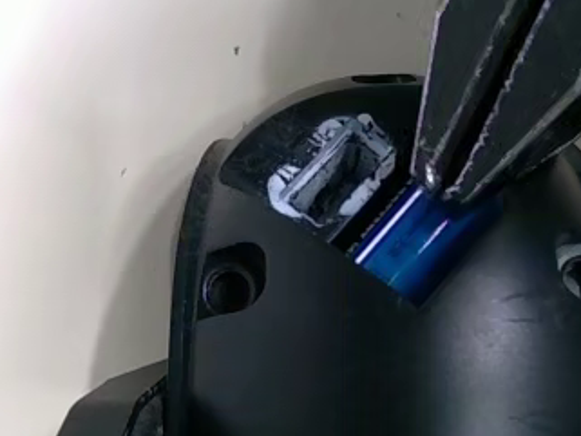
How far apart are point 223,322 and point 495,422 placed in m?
0.032

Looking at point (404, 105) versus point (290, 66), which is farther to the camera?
point (290, 66)

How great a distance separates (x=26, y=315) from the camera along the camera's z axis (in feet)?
0.364

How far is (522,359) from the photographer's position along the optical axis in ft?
0.252

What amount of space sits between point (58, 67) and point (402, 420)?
0.283 ft

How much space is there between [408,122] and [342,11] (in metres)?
0.045

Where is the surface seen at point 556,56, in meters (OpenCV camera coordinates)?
(0.029, -0.017, 0.078)

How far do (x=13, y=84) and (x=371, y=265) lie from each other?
3.03 inches

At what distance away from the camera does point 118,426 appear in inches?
2.81

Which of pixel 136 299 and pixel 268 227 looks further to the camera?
pixel 136 299

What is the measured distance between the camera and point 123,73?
12.5 centimetres

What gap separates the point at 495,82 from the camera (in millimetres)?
77

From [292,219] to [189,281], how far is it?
14 mm

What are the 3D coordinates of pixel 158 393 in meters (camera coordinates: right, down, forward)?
(-0.015, 0.020, 0.081)

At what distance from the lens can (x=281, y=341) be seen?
7.9cm

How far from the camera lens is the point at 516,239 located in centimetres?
8.0

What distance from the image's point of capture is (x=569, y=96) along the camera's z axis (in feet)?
0.255

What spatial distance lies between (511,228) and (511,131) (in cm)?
1.2

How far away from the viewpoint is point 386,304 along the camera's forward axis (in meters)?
0.079

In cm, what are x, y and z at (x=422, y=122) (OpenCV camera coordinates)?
(1.5, -1.1, 8.1)

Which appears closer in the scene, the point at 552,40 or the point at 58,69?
the point at 552,40
